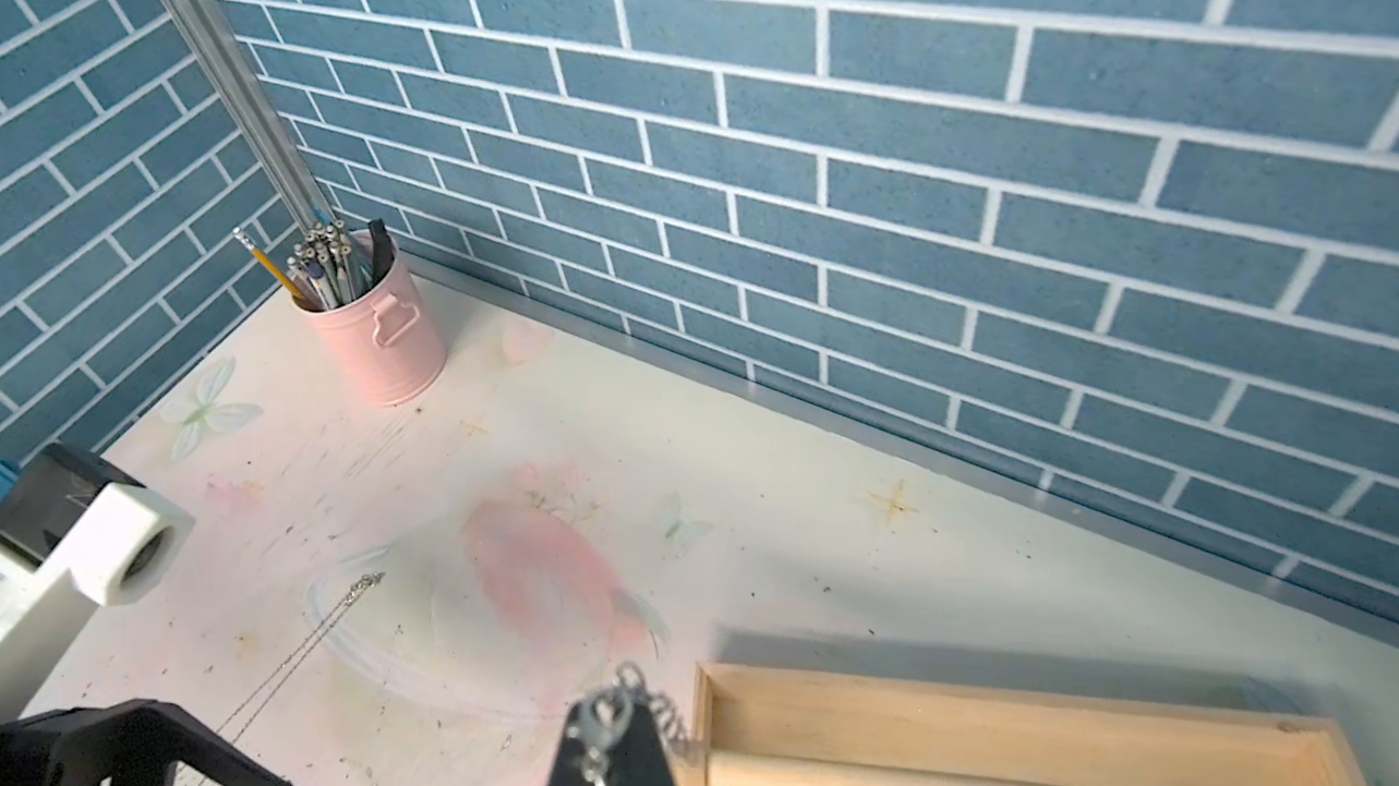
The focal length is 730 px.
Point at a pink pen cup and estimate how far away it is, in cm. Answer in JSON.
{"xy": [381, 335], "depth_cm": 60.7}
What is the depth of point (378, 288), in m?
0.587
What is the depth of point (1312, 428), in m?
0.365
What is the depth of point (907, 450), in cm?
53.5
